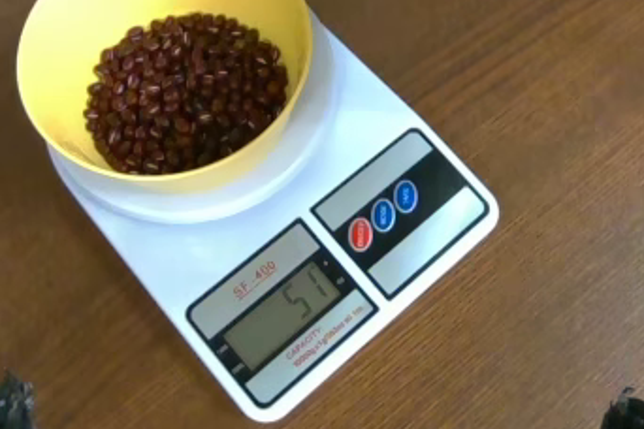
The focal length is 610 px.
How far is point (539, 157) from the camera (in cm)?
32.0
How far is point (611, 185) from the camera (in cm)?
31.4
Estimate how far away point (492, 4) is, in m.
0.35
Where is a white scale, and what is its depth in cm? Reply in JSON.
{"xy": [289, 258], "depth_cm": 27.9}
